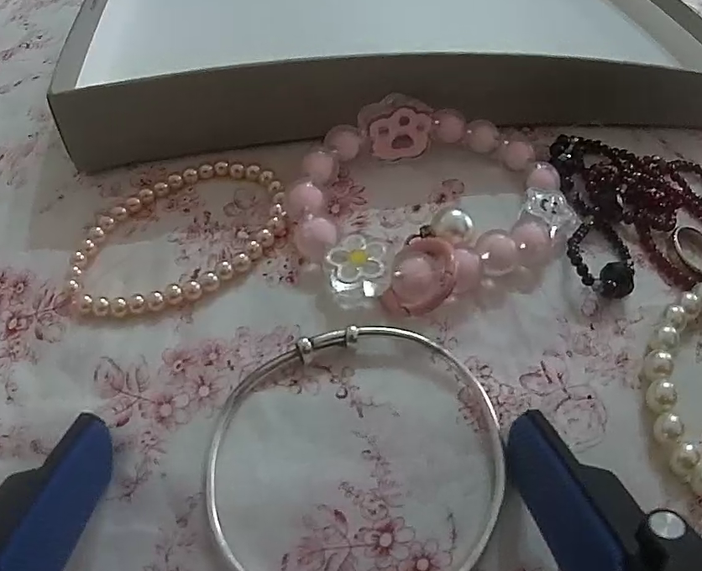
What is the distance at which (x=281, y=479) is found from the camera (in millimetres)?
109

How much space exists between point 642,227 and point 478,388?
92 millimetres

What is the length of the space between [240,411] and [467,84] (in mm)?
126

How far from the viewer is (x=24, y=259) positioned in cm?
13.8

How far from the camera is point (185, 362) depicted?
124 millimetres

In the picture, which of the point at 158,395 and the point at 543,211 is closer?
the point at 158,395

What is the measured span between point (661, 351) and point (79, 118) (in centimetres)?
19.0

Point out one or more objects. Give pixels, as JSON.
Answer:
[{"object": "silver bangle", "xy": [355, 474]}]

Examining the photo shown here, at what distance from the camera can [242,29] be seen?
8.56 inches

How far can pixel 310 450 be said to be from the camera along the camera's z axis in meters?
0.114

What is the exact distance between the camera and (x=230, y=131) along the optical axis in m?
0.160

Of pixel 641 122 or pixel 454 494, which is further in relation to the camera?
pixel 641 122

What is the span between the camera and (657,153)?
18.9cm

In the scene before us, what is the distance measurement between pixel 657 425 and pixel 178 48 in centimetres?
23.3

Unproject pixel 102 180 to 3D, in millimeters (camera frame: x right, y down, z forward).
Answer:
(-85, -36, 160)

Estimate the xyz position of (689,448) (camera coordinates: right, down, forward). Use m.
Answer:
(0.091, 0.043, 0.111)

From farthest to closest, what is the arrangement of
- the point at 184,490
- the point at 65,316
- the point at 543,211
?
the point at 543,211 > the point at 65,316 > the point at 184,490

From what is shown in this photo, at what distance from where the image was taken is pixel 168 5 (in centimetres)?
23.5
